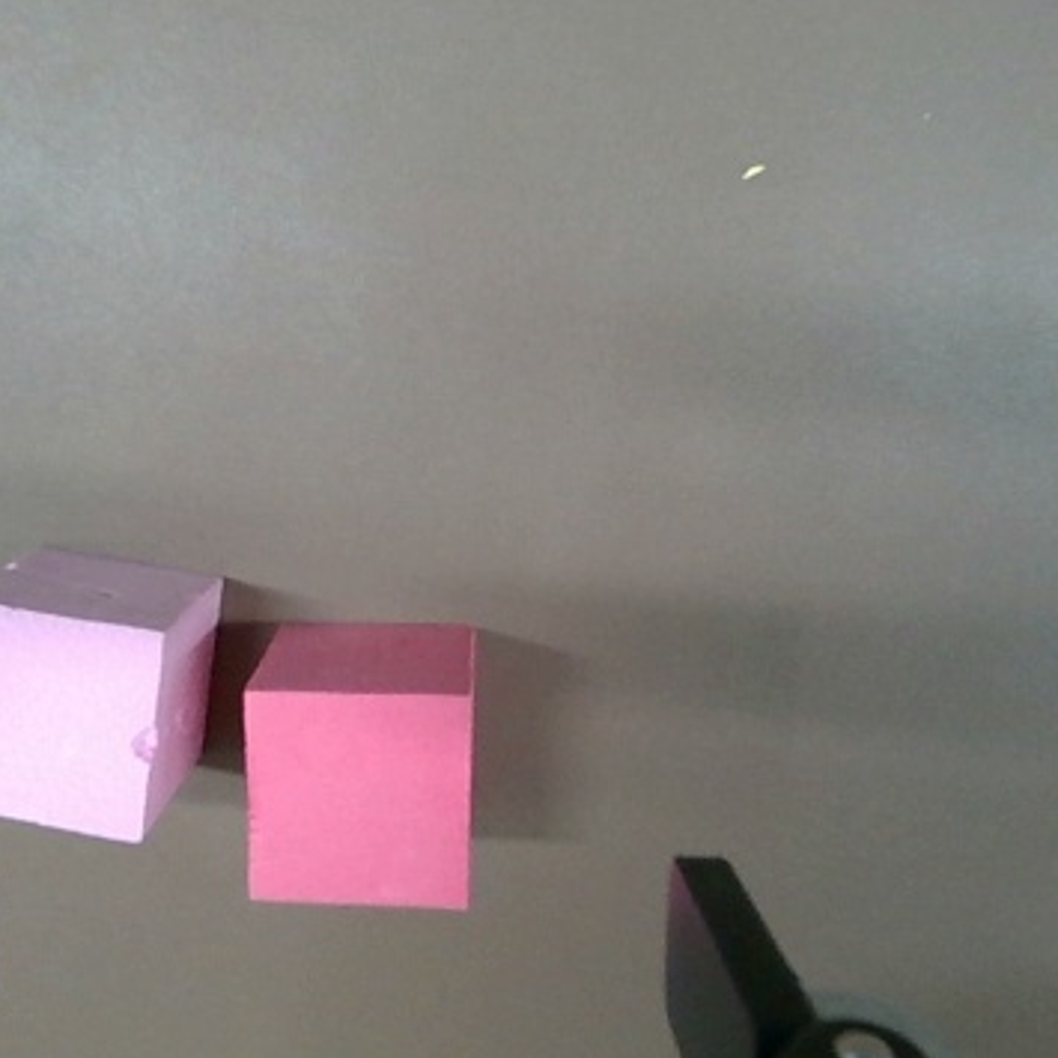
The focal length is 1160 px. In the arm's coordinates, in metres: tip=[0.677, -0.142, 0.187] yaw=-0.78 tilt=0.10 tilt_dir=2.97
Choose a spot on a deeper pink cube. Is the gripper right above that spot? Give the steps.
Deeper pink cube: pixel (356, 707)
Where the gripper would land: (419, 594)
Error right in the image ≈ -0.012 m
Error up in the image ≈ -0.016 m
Image right, in the arm's axes = (cos(yaw), sin(yaw)) = (cos(-0.78), sin(-0.78)) = (0.711, -0.703)
Image up, in the arm's axes = (-sin(yaw), cos(yaw)) = (0.703, 0.711)
Move = error right × image right + error up × image up = -0.012 × (0.711, -0.703) + (-0.016) × (0.703, 0.711) = (-0.020, -0.003) m
Goal = tip + move = (0.677, -0.142) + (-0.020, -0.003) = (0.657, -0.145) m
Length of the move = √((-0.020)² + (-0.003)²) = 0.02022 m
Lined up (within 0.02 m)? 0.02022 ≥ 0.02, so no
